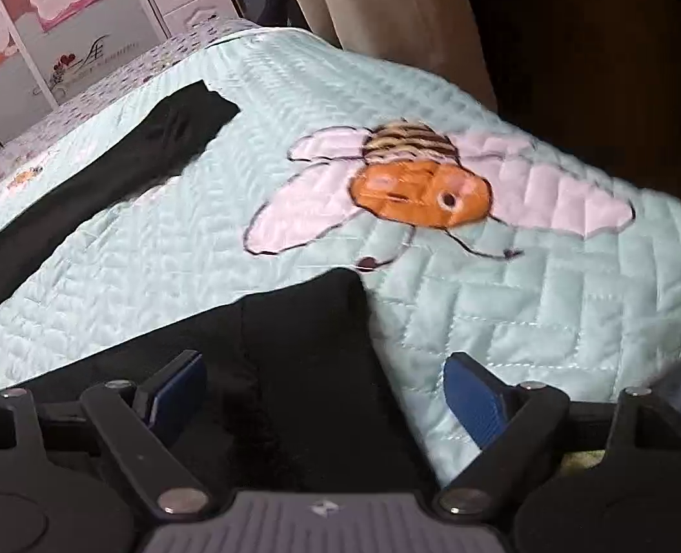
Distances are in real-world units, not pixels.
Please determine how far apart point (x=665, y=441) and point (x=115, y=31) are.
The Euclidean distance from point (x=665, y=441) to point (x=115, y=31) measures 111.1 inches.
Please determine how far apart point (x=175, y=122) and point (x=226, y=294) are.
The Euclidean distance from point (x=175, y=122) to point (x=226, y=294) measures 11.6 inches.
Please determine how far apart point (x=476, y=337) and point (x=39, y=544) are.
The Euclidean distance from point (x=476, y=337) to point (x=39, y=544) measures 6.1 inches.
